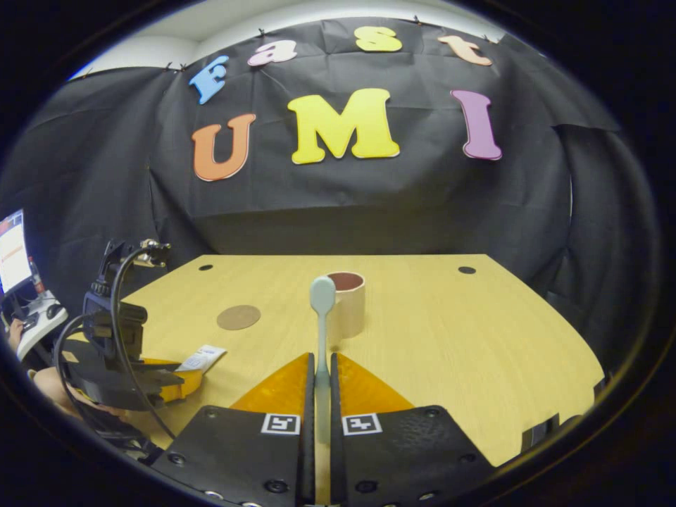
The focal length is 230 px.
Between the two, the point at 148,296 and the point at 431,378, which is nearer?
the point at 431,378

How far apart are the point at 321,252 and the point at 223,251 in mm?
414

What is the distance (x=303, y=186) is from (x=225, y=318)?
1.747 feet

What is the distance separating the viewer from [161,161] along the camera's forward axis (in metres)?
0.684

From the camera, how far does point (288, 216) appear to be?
0.752m

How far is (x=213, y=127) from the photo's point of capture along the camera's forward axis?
687 millimetres

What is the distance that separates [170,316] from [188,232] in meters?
0.580

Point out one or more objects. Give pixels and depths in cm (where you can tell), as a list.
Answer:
- toothbrush (322, 331)
- cup (348, 303): 31.8 cm

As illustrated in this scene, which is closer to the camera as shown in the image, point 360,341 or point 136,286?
point 360,341

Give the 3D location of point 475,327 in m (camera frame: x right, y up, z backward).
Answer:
(0.247, -0.146, -0.325)

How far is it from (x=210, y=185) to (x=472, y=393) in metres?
1.011

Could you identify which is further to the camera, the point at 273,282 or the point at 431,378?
the point at 273,282

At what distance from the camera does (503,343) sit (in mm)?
267

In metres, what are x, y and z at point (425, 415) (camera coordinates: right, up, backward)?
(0.036, -0.071, -0.061)

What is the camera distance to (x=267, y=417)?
0.202 ft

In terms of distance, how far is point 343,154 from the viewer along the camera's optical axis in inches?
26.58

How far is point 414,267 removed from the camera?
2.052 ft

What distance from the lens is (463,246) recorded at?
2.298 ft
